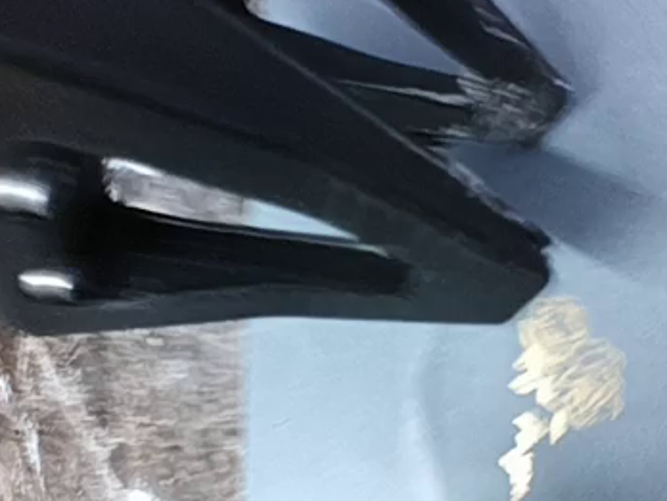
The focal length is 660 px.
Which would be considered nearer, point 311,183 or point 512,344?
point 311,183

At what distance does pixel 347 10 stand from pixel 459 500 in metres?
0.105

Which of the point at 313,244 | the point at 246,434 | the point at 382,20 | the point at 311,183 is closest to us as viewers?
the point at 311,183

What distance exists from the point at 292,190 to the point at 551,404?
0.064m

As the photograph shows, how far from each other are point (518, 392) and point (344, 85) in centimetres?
6.0

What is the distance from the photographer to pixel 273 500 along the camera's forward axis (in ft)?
0.493

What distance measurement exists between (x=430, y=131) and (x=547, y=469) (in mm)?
61

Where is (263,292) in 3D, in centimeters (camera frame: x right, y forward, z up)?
(-0.9, 8.8, -0.6)

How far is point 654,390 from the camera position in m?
0.092

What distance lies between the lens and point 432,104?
106mm

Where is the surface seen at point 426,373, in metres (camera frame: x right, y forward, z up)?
(0.017, 0.121, -0.023)

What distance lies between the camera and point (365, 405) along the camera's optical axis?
0.430ft

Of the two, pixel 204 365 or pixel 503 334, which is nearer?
pixel 503 334

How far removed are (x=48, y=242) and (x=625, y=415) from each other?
0.292ft

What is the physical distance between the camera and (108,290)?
0.088 m

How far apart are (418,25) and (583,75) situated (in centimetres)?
3.2

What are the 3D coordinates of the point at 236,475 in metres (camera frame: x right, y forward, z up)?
(-0.025, 0.160, -0.057)

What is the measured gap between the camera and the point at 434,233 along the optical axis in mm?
72

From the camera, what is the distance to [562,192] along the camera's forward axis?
105 millimetres

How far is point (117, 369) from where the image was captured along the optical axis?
0.661 feet

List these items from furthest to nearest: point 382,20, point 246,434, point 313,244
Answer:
1. point 246,434
2. point 382,20
3. point 313,244

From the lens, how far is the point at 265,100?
0.061 metres

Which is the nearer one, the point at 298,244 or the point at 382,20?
the point at 298,244
